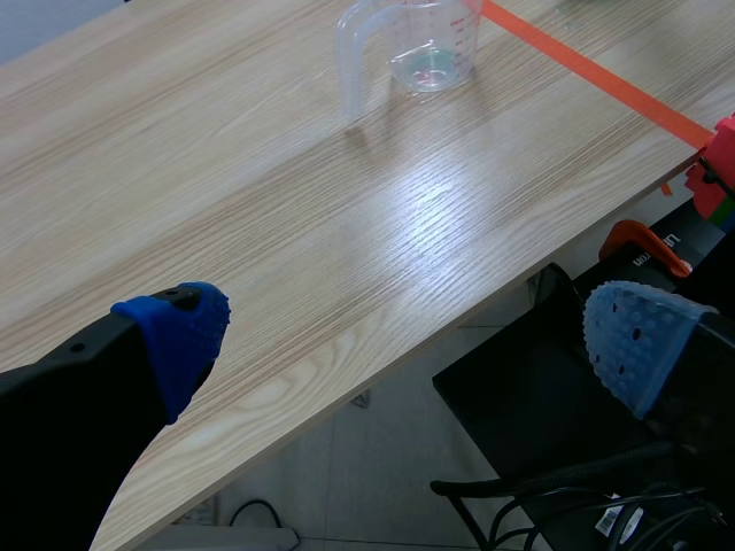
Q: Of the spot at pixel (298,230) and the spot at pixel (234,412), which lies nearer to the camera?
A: The spot at pixel (234,412)
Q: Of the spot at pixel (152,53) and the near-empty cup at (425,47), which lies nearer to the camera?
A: The near-empty cup at (425,47)
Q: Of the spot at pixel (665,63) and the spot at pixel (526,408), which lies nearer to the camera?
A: The spot at pixel (665,63)
